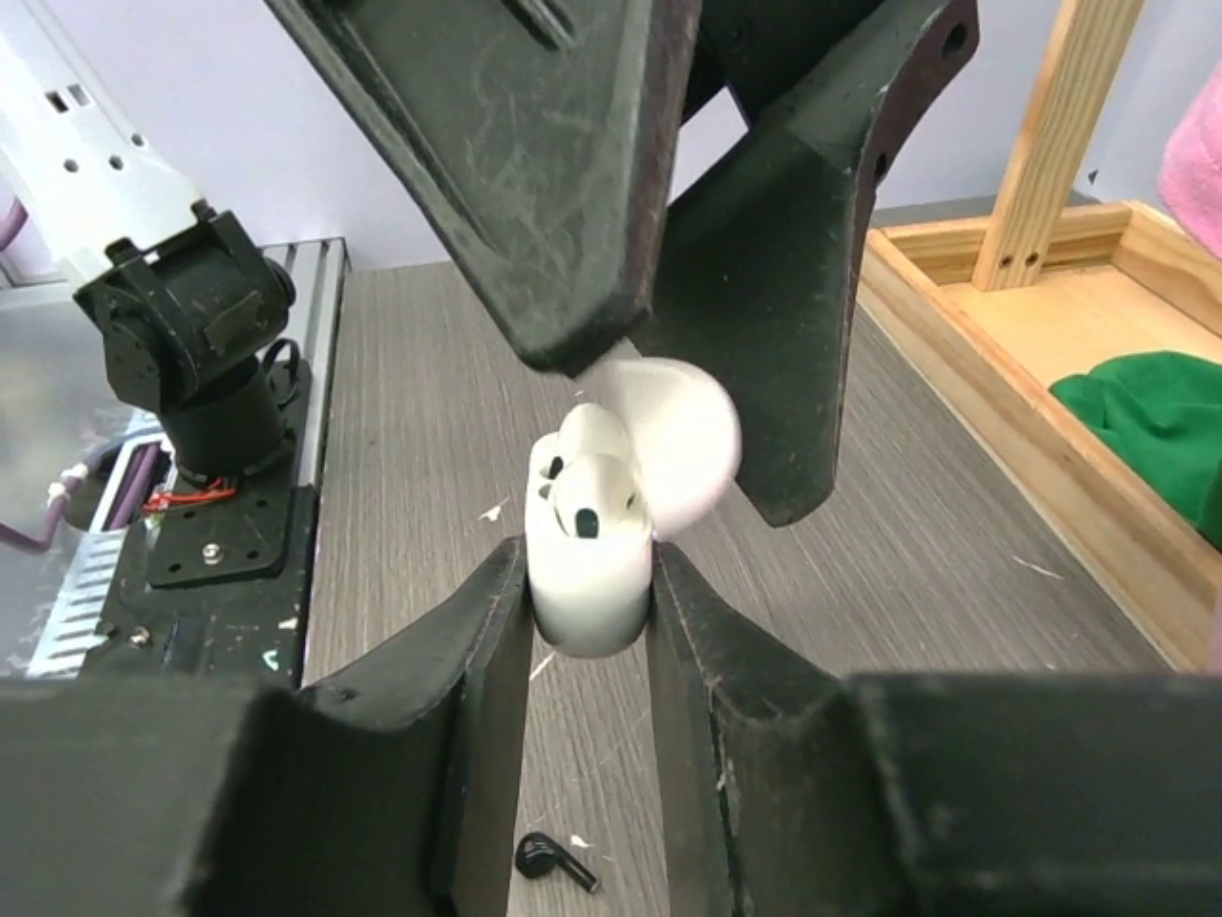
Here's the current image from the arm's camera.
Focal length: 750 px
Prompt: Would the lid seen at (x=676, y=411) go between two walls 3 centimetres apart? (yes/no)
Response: Yes

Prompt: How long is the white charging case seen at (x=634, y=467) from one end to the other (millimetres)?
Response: 50 millimetres

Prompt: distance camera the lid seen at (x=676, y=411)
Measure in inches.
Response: 4.8 inches

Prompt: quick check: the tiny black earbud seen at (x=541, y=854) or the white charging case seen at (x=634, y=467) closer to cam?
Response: The white charging case

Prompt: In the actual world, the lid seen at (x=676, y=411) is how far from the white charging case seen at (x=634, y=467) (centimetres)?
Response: 1.2 centimetres

